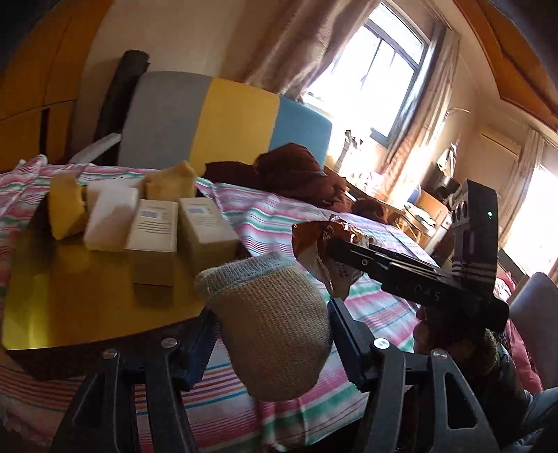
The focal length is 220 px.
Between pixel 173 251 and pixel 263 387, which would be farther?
pixel 173 251

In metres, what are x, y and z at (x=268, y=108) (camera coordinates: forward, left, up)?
(0.950, 0.032, 0.700)

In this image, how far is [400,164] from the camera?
158.0 cm

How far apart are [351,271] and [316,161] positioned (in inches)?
21.50

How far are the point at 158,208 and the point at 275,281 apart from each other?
0.677 feet

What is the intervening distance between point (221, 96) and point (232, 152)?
0.30 meters

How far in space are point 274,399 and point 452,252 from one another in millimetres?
3070

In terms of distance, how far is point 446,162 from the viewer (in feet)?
4.78

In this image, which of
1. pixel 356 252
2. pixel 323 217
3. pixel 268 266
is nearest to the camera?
pixel 268 266

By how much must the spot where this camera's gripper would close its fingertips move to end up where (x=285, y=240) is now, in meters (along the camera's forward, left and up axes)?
(0.279, -0.022, 0.041)

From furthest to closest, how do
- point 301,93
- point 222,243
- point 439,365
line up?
point 301,93 > point 222,243 > point 439,365

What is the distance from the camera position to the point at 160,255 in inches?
7.38

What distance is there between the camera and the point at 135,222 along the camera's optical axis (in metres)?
0.20

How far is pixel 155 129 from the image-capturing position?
790mm

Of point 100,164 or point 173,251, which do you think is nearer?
point 173,251

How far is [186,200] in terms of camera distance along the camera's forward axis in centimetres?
26.9

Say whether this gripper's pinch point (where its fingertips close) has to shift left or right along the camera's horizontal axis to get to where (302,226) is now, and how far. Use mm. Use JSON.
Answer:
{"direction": "right", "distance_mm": 25}

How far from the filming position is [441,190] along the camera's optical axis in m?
2.04

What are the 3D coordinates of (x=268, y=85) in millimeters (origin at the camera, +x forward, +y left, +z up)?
(1005, 36, 924)

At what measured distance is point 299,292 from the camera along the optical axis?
0.324 ft

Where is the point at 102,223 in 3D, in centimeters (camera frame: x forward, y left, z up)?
(20.5, 21.6, 2.5)

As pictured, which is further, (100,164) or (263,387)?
(100,164)

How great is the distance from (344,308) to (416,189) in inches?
94.76

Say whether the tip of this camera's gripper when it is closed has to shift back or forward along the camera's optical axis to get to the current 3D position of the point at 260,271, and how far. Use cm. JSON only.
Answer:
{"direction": "back", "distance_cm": 3.0}

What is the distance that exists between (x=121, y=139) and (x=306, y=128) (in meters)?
0.98

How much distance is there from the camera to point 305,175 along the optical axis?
585 millimetres

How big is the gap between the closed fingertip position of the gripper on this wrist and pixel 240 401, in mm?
110
